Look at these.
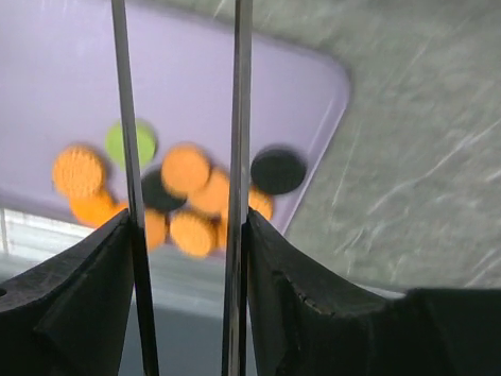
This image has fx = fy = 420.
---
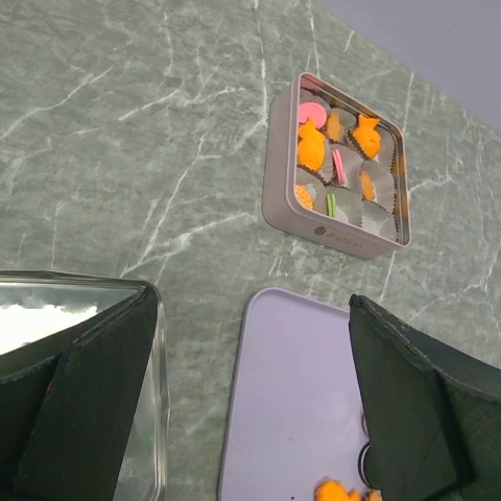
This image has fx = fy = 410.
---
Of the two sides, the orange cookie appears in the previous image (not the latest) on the left.
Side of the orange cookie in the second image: right.
